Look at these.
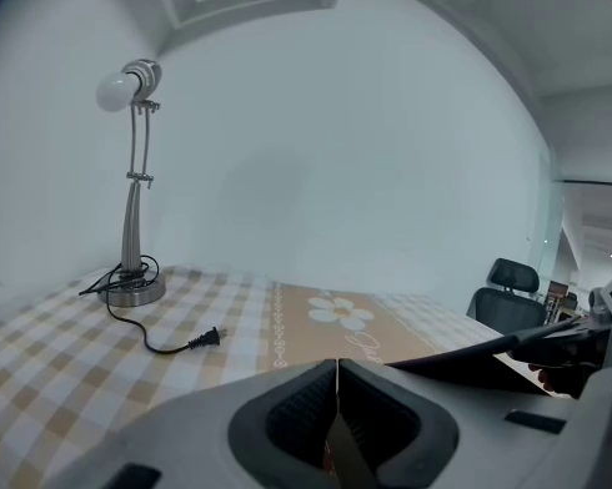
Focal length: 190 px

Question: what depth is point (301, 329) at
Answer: Approximately 33.9 cm.

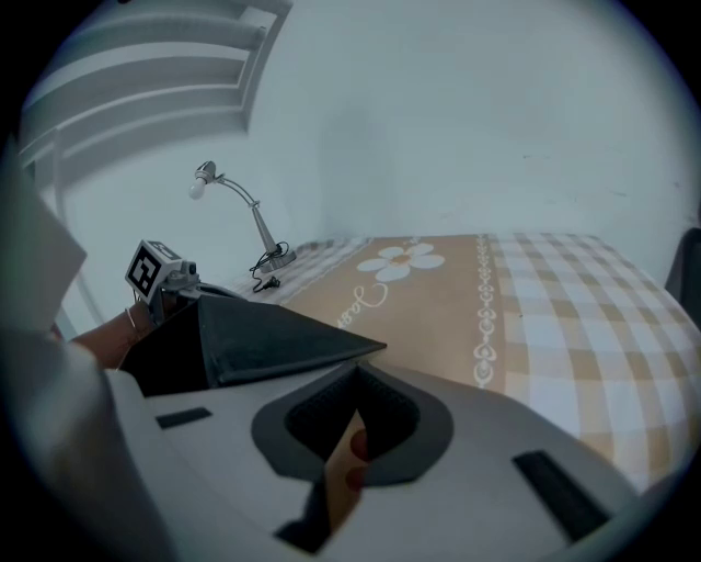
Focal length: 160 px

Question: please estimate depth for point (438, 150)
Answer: Its depth is about 31.4 cm.

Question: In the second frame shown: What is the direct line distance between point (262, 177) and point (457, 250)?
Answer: Roughly 91.3 cm in a straight line.

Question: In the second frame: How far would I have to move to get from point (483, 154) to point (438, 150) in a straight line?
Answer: Straight line: 10.7 cm.

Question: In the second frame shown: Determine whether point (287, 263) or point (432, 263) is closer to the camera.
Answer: I'd say point (432, 263).

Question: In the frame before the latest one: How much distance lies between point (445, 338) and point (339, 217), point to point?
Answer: Around 46.5 cm, point to point.

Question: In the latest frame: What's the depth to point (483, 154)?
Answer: Estimated at 26.4 cm.

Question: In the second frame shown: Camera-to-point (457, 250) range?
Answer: Roughly 29.7 cm from the viewpoint.

